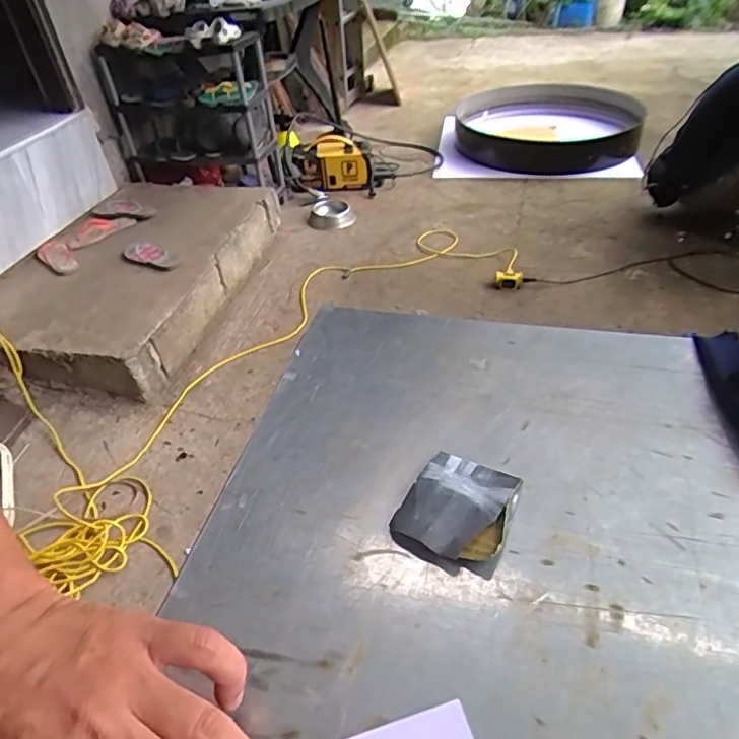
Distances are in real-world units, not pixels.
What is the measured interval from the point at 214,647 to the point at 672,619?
8.73 inches

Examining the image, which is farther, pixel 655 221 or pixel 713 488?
pixel 655 221

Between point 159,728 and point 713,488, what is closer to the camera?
point 159,728

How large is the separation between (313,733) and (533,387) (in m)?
0.26

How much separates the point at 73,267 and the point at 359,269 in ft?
3.17

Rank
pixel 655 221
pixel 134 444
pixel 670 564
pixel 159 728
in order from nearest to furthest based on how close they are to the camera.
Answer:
pixel 159 728
pixel 670 564
pixel 134 444
pixel 655 221

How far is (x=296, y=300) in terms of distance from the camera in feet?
6.48

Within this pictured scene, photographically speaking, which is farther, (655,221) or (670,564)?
(655,221)

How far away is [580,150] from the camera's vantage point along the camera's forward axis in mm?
2269

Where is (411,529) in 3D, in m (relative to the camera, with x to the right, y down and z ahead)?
(0.024, 0.091, 0.323)

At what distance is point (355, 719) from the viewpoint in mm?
262

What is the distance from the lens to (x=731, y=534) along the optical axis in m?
0.32

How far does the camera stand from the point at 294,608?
0.30 meters

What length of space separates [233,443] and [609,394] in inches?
46.33

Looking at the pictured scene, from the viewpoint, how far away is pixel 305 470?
37.4 cm

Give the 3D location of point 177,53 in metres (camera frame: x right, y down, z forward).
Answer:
(-0.758, -1.246, 2.239)

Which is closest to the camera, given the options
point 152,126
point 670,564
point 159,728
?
point 159,728

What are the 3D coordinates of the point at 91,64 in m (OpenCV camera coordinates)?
(-1.115, -1.225, 2.282)

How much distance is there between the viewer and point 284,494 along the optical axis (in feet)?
1.18

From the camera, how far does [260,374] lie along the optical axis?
1.66m

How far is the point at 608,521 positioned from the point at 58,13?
8.532ft

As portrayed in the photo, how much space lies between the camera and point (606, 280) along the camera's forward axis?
1877 mm

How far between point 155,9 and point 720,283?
2.46 metres
